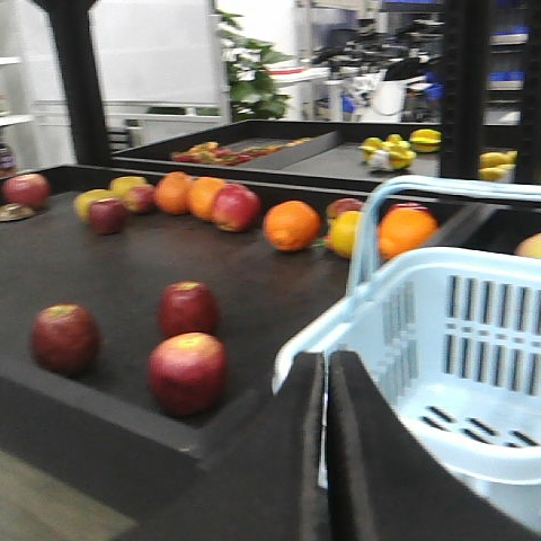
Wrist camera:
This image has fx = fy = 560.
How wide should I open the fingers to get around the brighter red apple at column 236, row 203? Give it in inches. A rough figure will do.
About 4 inches.
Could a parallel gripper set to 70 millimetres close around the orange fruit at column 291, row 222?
No.
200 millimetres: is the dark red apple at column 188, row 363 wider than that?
No.
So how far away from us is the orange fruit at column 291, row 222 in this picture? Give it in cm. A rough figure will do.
About 97 centimetres.
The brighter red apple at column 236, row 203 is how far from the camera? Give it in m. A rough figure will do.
About 1.09 metres.
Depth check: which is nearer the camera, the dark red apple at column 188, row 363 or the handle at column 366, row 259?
The handle.
